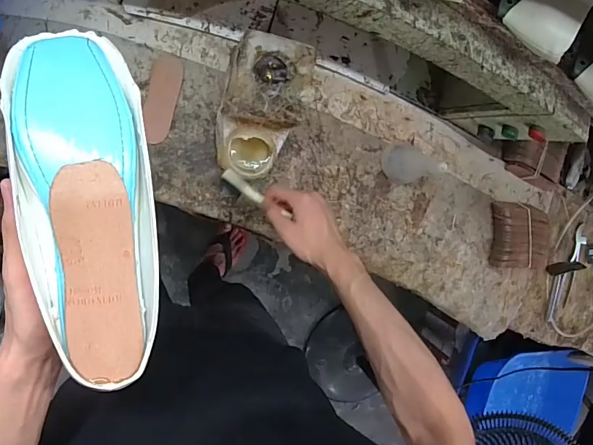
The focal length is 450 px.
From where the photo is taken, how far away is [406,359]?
466mm

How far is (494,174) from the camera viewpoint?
0.822m

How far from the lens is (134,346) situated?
265 mm

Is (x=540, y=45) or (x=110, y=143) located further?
(x=540, y=45)

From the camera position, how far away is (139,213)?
268 millimetres

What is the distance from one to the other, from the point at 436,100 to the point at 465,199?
187 millimetres

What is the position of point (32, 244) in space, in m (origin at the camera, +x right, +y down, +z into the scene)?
(-0.158, 0.009, 0.239)

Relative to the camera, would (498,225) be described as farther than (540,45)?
Yes

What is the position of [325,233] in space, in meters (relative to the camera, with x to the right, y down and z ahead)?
(0.038, 0.013, 0.581)

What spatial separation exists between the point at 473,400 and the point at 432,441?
0.938 meters

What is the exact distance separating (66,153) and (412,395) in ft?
1.315

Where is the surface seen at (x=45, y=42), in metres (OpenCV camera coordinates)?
(-0.162, -0.134, 0.261)

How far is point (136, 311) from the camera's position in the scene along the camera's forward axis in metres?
0.267

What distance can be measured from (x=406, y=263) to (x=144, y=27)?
0.590 meters

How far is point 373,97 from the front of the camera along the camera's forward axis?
742 millimetres

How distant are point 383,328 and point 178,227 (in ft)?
3.265

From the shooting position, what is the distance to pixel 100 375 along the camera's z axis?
0.254m

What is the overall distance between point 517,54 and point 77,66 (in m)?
0.491

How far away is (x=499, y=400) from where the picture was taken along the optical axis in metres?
1.376

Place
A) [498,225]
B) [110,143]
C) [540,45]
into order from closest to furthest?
[110,143] → [540,45] → [498,225]

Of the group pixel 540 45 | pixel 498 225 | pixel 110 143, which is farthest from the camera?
pixel 498 225

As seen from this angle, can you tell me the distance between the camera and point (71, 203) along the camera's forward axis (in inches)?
9.63
